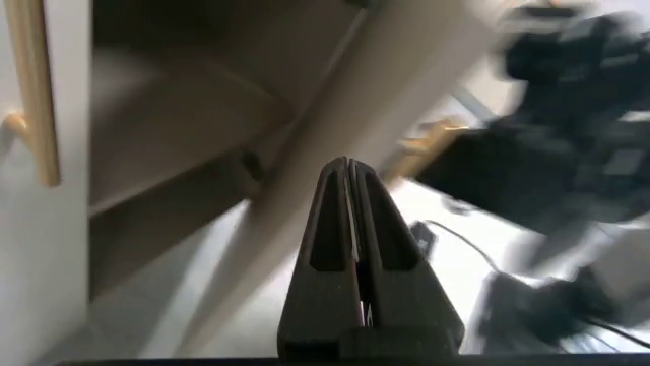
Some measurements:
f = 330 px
larger camera distance the surface at column 217, row 208 or the shelf seen at column 174, row 132:
The surface at column 217, row 208
nearest to cam (the surface at column 277, row 122|the surface at column 426, row 203):
The surface at column 277, row 122
closer: the surface at column 41, row 212 or the surface at column 20, row 146:
The surface at column 20, row 146
the surface at column 546, row 56 observed depth:
8.1 inches
the surface at column 23, row 145 observed depth:
7.6 inches
